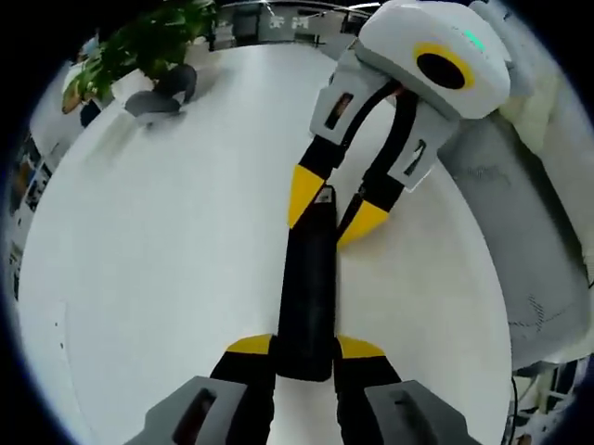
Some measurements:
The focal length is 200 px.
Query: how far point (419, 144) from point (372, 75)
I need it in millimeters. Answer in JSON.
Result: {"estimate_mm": 53}
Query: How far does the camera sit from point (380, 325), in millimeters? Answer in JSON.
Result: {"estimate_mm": 137}
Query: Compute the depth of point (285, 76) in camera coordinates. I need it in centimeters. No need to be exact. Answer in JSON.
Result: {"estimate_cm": 36}
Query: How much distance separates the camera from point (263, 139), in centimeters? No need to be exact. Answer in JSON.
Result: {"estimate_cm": 22}
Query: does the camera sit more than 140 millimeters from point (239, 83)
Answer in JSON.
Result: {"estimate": true}
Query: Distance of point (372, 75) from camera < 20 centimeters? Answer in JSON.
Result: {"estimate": true}
